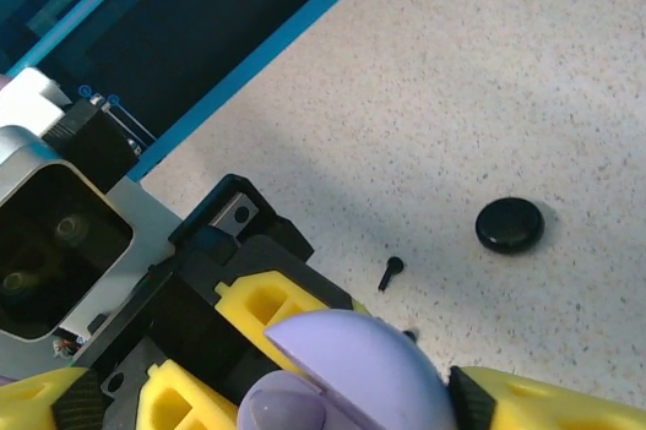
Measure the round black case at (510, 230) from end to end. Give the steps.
Actual size ≈ 4.6 cm
Endpoints: (510, 197), (510, 254)
Size in the image = 254 − 197 = 57 px
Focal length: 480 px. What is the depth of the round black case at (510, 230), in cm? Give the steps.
Distance from the camera = focal length × actual size / size in the image = 480 × 4.6 / 57 = 38.7 cm
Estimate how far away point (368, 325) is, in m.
0.093
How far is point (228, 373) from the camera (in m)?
0.165
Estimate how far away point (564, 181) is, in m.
0.382
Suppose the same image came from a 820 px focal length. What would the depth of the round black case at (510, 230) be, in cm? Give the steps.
Distance from the camera = focal length × actual size / size in the image = 820 × 4.6 / 57 = 66.2 cm
